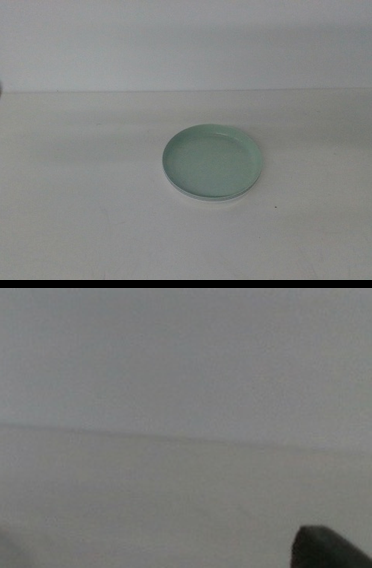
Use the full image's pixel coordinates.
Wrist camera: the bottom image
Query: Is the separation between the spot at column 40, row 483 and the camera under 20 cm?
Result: no
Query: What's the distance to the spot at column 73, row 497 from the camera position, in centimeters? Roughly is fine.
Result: 58 cm
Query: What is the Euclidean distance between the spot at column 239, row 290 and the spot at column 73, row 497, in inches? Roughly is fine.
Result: 9 in
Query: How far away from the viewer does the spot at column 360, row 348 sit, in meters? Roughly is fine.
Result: 0.59 m
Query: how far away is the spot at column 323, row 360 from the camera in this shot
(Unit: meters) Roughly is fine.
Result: 0.60 m
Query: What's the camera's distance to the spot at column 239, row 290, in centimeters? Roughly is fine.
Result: 57 cm
